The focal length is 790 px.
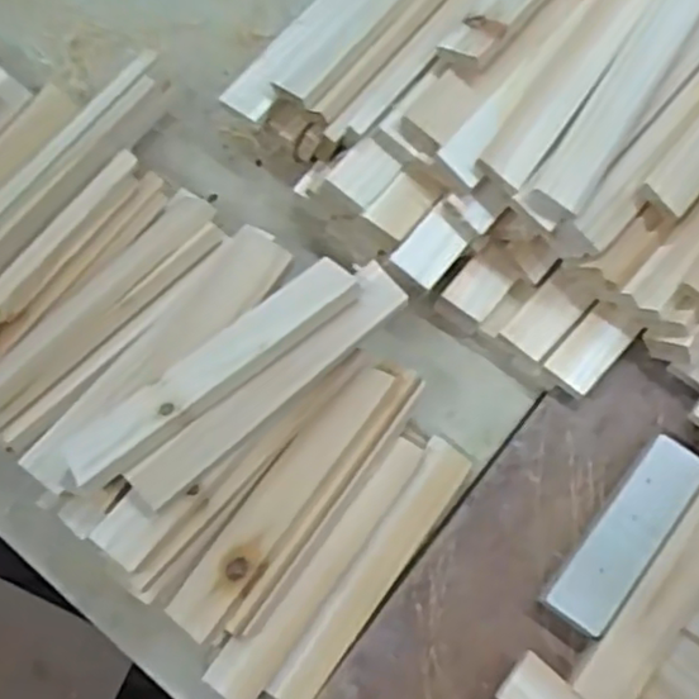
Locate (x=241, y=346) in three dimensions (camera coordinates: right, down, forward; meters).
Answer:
(-0.051, -0.001, 0.373)

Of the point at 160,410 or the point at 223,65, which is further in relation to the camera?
the point at 223,65

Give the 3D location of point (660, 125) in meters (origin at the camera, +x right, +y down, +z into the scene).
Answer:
(0.173, -0.125, 0.446)

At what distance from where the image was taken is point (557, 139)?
433mm

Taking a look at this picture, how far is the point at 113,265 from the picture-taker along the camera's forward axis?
1.411 ft

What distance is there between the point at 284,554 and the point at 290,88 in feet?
0.84

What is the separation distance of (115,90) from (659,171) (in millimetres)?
306

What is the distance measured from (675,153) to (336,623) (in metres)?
0.32

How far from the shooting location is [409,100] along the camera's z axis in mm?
445

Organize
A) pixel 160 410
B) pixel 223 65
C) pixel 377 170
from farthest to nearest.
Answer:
pixel 223 65 > pixel 377 170 > pixel 160 410

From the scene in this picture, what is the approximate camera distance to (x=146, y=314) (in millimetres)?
411

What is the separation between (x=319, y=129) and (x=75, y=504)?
9.55 inches

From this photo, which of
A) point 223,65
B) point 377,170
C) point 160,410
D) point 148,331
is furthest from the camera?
point 223,65

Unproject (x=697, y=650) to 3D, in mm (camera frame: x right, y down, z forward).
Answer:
(172, 149, 391)

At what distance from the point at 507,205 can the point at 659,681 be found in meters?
0.25

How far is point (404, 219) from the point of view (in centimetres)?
44.0

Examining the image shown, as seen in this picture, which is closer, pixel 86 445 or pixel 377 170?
pixel 86 445

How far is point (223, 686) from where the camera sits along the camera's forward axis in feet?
1.24

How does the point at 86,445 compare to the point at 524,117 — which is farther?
the point at 524,117

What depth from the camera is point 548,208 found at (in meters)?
0.42

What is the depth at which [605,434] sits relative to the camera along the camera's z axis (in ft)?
1.45

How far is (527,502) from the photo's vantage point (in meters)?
0.42

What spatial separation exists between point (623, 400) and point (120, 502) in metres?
0.28
